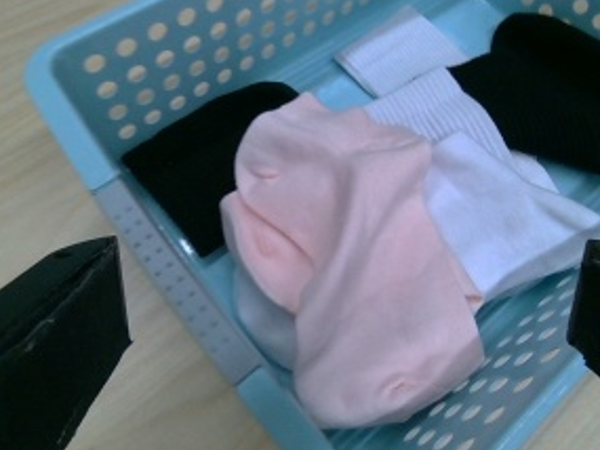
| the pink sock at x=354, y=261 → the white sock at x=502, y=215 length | 0.08 m |
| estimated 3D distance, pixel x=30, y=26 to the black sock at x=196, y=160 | 0.15 m |
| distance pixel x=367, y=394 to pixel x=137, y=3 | 0.18 m |
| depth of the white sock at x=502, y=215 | 0.22 m |
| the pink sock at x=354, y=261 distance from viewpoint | 0.20 m |
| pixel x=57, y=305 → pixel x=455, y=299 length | 0.17 m |
